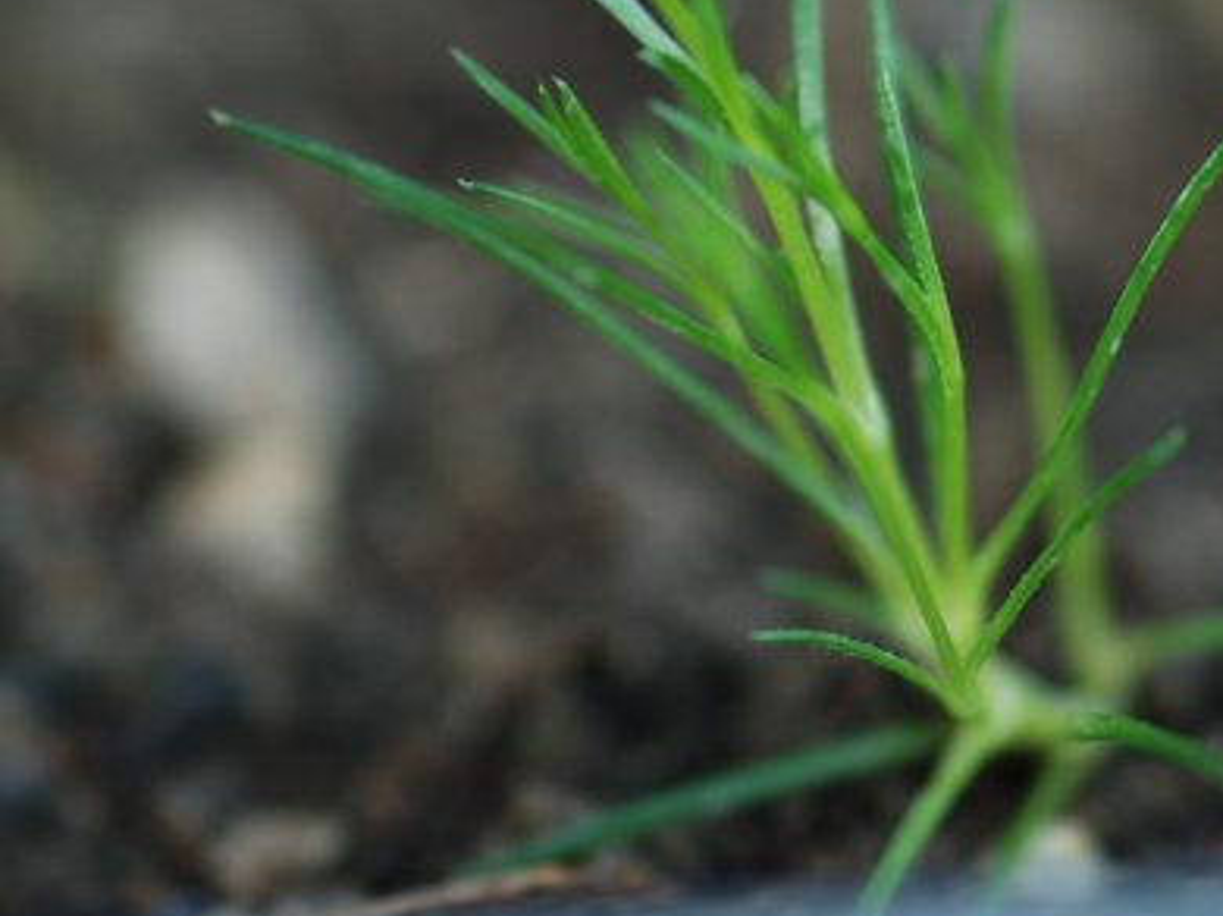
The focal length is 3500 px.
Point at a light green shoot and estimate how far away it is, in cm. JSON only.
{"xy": [788, 258], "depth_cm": 11.6}
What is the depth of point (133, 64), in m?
0.165
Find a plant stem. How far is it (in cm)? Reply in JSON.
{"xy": [1048, 415], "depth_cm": 14.0}
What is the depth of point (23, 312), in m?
0.153
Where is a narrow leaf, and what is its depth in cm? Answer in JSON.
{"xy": [1205, 189], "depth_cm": 10.8}
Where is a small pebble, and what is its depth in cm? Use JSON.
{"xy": [243, 381], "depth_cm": 15.1}
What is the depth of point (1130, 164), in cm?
16.7
